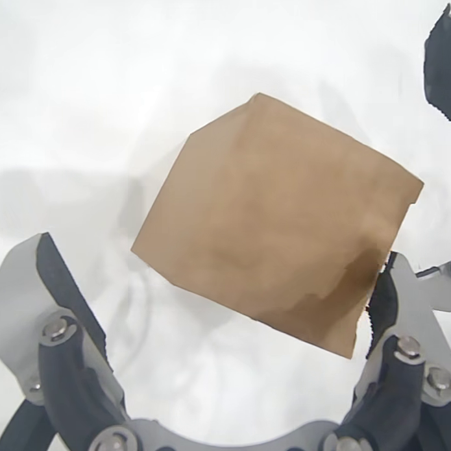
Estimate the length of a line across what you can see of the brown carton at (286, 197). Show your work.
Physical size ~ 7.6 cm
Edge pixels: (237, 311), (320, 121)
Size in the image = sqrt((320 - 237)**2 + (311 - 121)**2) = 207 px
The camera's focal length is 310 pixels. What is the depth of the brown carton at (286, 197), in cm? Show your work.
Distance = focal length * physical size / size in the image = 310 * 7.6 / 207 = 11.4 cm
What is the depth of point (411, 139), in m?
0.282
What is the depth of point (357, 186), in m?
0.117
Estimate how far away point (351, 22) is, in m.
0.232
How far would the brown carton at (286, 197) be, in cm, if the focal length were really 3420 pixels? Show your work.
Distance = focal length * physical size / size in the image = 3420 * 7.6 / 207 = 125.6 cm
